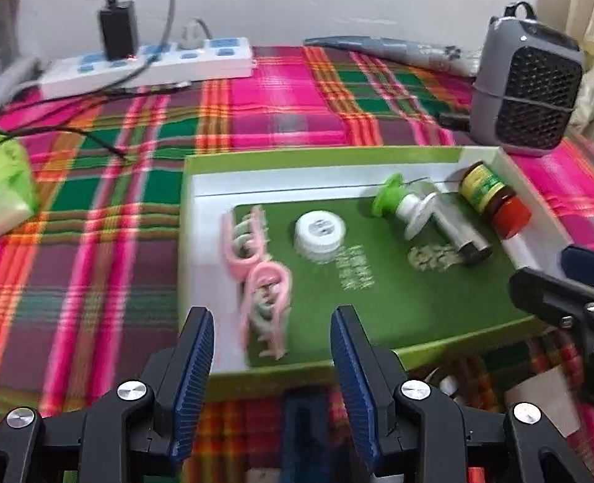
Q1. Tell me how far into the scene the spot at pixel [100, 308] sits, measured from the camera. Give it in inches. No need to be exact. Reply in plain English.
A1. Close to 8 inches.

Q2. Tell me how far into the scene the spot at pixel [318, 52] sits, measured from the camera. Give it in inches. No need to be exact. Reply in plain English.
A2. Close to 18 inches.

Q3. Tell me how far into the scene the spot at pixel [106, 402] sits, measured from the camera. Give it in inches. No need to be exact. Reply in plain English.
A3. Close to 3 inches.

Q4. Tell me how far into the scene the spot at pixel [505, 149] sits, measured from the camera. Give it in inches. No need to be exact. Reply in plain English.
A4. Close to 13 inches.

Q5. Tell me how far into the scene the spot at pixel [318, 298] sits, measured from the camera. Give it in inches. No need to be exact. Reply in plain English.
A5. Close to 8 inches.

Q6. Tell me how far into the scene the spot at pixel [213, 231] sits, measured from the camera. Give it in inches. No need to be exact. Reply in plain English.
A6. Close to 9 inches.

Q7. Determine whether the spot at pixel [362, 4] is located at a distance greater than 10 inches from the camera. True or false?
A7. True.

